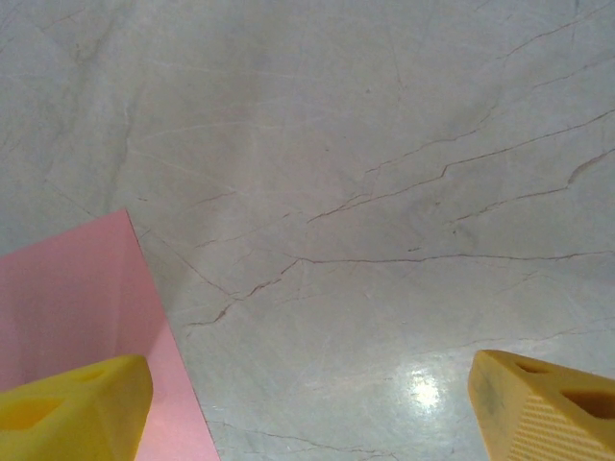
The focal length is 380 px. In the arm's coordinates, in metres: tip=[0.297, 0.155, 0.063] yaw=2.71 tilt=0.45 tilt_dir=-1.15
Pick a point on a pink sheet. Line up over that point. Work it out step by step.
Pink sheet: at (80, 302)
Spot straight below the gripper: (355, 303)
Offset right in the picture ≈ -0.146 m
Offset up in the picture ≈ -0.018 m
Picture right, in the arm's axes = (cos(yaw), sin(yaw)) = (cos(2.71), sin(2.71)) = (-0.908, 0.418)
Picture up, in the arm's axes = (-sin(yaw), cos(yaw)) = (-0.418, -0.908)
Move = offset right × picture right + offset up × picture up = -0.146 × (-0.908, 0.418) + (-0.018) × (-0.418, -0.908) = (0.140, -0.045) m
New position = tip + move = (0.297, 0.155) + (0.140, -0.045) = (0.437, 0.110) m
Length of the move = √(0.140² + (-0.045)²) = 0.147 m
Already lined up (within 0.02 m)? 0.147 ≥ 0.02, so no
